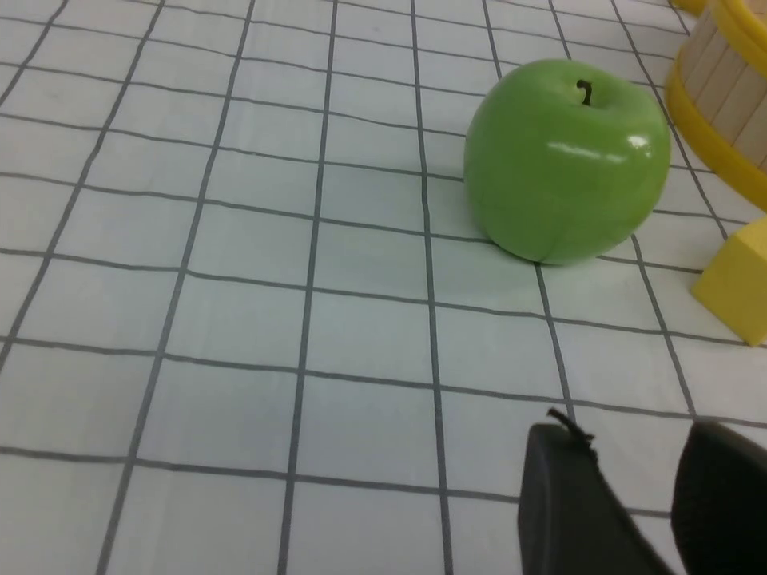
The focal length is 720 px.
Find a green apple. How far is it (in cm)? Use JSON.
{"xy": [567, 134], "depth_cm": 26.2}
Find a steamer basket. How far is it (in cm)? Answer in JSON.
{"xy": [763, 110], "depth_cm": 35.0}
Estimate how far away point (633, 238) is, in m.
0.334
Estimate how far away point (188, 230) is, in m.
0.289
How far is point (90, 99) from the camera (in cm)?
33.5
